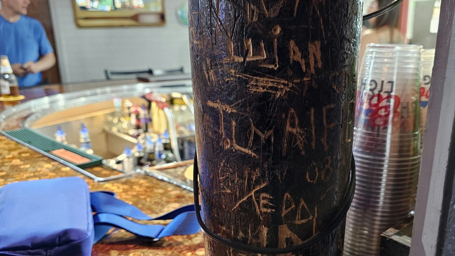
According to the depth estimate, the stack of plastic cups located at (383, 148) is 0.9 m from the camera.
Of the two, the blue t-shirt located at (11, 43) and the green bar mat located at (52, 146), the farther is the blue t-shirt.
